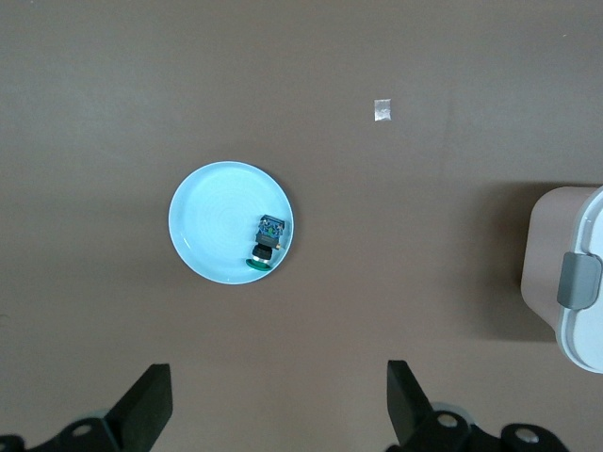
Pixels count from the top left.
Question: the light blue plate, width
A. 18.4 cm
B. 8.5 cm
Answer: A. 18.4 cm

